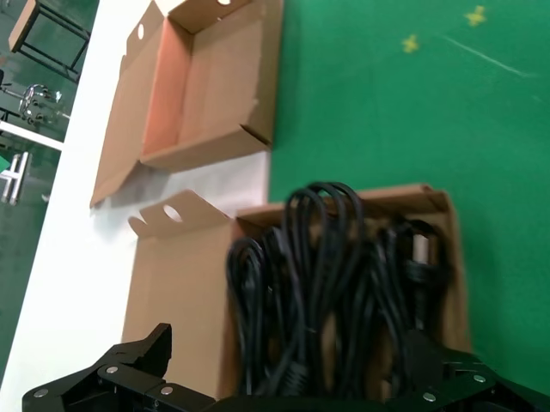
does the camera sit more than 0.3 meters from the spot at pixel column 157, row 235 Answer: Yep.
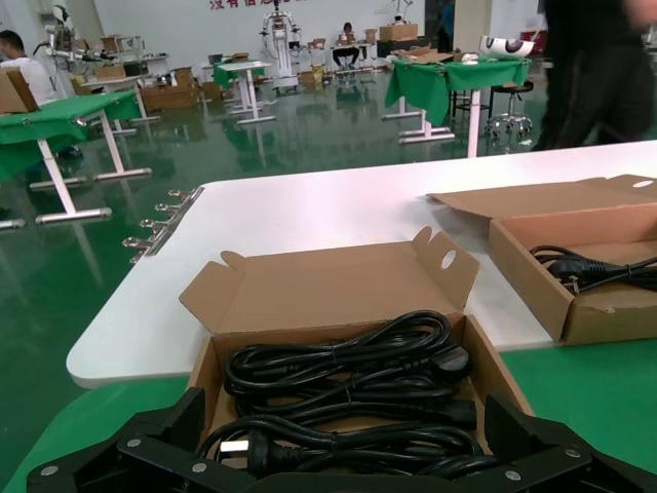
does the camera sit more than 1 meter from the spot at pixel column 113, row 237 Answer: Yep.
